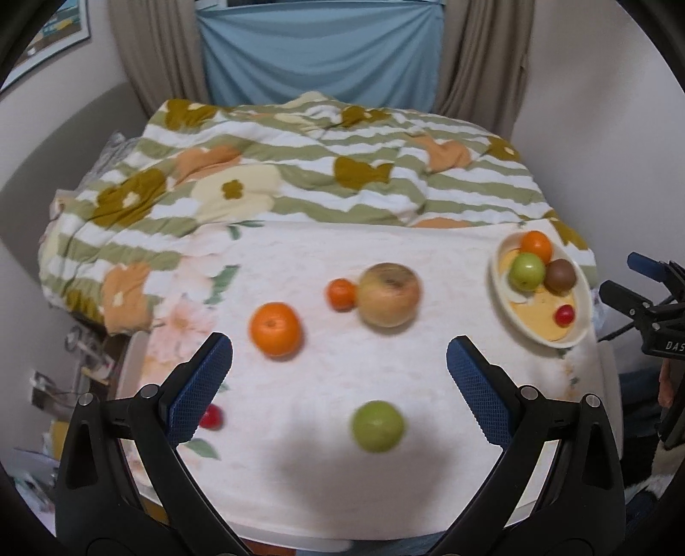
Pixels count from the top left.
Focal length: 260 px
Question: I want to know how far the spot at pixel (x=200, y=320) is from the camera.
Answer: Roughly 30 cm from the viewpoint.

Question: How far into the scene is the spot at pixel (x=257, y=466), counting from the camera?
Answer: Estimated at 20 cm.

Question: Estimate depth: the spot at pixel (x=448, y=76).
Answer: 103 cm, roughly.

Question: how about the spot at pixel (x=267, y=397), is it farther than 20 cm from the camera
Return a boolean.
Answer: true

